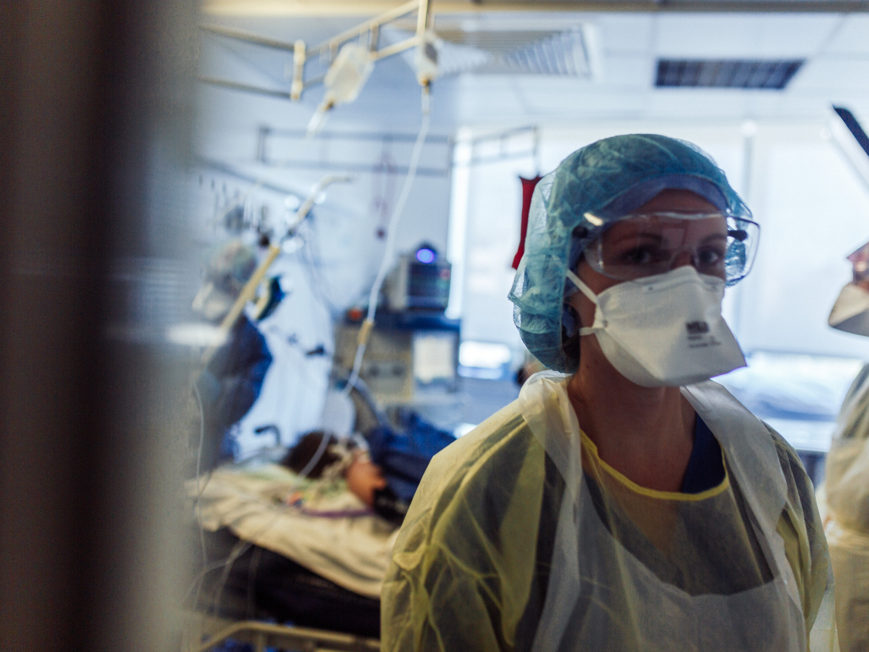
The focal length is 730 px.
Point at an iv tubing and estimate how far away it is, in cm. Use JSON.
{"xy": [389, 244], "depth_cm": 216.9}
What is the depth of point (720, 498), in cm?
82.4
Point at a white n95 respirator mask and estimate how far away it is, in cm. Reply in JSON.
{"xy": [665, 328], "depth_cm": 79.5}
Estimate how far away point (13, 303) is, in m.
0.508
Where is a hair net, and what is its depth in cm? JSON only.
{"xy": [605, 202], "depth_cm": 81.8}
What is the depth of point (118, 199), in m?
0.523
